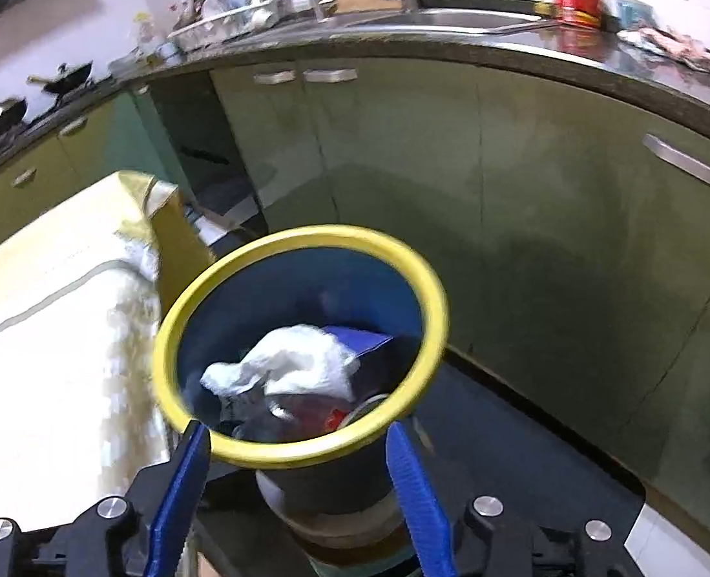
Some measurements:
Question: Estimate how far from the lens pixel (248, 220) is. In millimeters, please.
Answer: Maybe 1468 millimeters.

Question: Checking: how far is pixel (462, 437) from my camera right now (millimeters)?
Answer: Estimated at 890 millimeters.

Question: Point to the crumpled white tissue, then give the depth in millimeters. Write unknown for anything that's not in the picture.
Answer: (290, 363), 313 millimeters

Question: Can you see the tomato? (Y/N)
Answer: N

